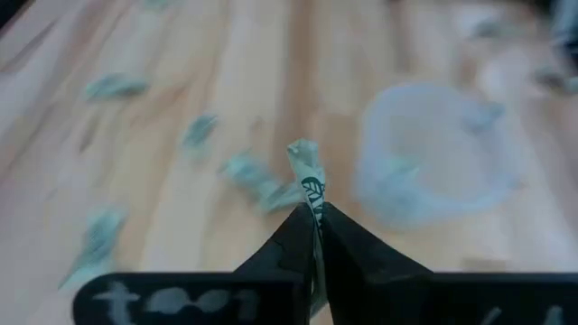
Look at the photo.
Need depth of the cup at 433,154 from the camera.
305 mm
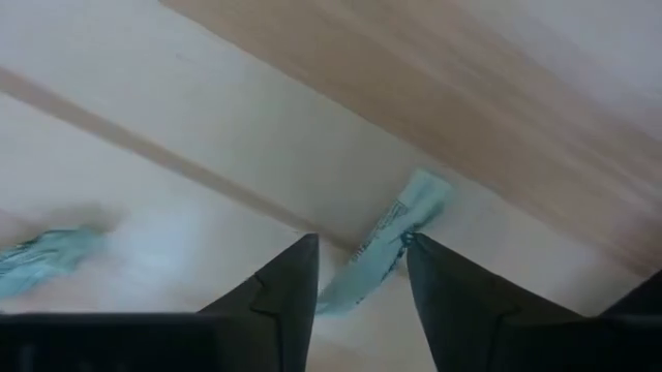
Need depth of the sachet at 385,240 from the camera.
117 mm
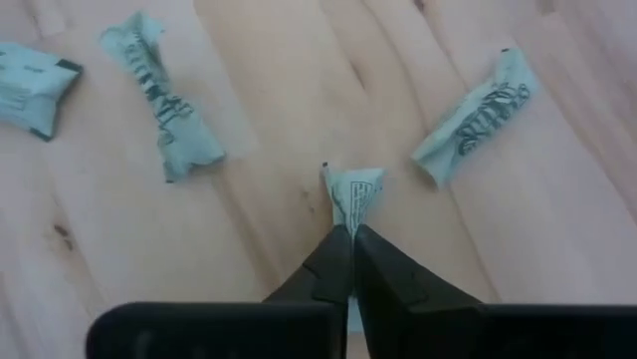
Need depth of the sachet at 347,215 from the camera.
110 mm
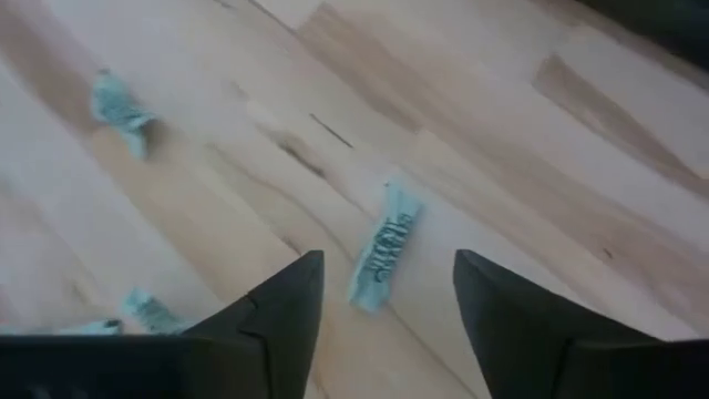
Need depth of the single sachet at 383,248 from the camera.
161 mm
